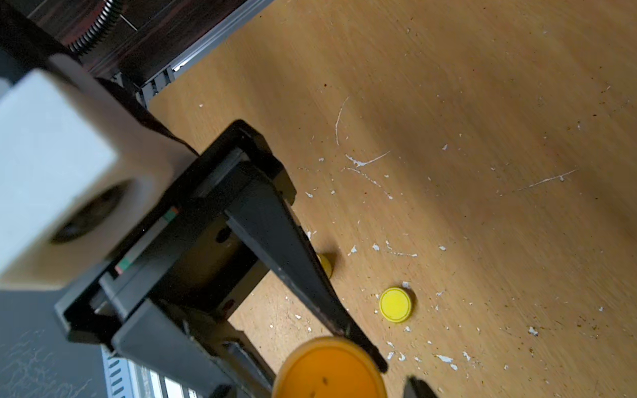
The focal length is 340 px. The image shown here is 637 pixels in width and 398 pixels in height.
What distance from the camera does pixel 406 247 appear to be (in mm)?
371

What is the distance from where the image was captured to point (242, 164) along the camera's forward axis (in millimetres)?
132

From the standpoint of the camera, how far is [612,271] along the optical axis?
0.30m

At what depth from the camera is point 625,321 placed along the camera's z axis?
291 millimetres

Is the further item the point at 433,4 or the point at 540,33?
the point at 433,4

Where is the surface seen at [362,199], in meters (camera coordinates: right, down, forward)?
(0.052, 0.001, 0.404)

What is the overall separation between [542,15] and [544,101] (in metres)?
0.10

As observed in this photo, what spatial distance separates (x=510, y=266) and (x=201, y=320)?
0.30 meters

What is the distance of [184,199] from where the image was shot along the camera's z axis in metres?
0.13

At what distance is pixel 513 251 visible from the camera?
33.5cm

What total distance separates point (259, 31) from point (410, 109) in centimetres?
28.4

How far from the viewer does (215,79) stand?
54.9 centimetres

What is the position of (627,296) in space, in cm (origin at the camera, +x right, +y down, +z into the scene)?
(26.4, 7.8, 29.6)

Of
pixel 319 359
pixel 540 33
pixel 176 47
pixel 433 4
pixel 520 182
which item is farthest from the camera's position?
pixel 176 47

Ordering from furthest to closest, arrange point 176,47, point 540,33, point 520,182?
point 176,47 > point 540,33 > point 520,182

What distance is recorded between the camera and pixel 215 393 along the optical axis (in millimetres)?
88

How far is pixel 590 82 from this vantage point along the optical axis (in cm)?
35.6

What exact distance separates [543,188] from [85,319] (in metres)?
0.38

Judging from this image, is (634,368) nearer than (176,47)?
Yes

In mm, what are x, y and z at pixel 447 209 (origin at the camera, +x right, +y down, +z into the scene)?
(137, 11, 368)

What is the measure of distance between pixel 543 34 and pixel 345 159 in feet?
0.82

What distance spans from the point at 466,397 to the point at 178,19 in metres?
0.69

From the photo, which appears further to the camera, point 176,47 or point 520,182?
point 176,47
